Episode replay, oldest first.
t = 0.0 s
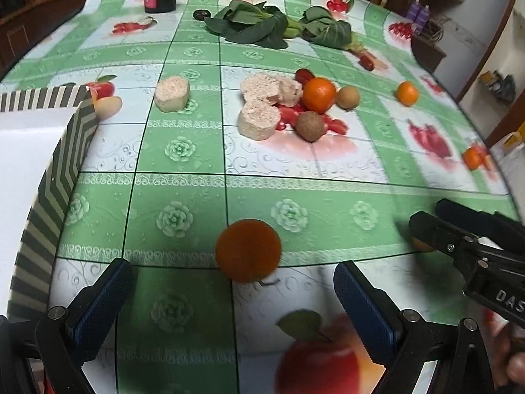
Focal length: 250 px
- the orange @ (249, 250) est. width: 1.2 inches
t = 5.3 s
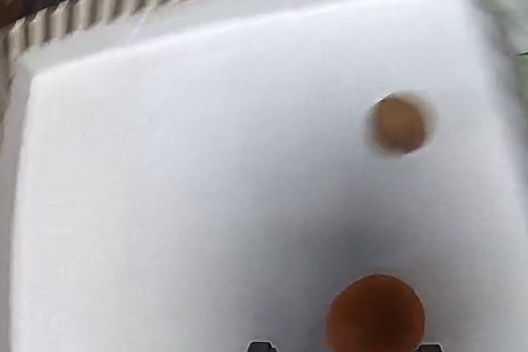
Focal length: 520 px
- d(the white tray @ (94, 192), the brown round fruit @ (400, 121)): 5.2 inches
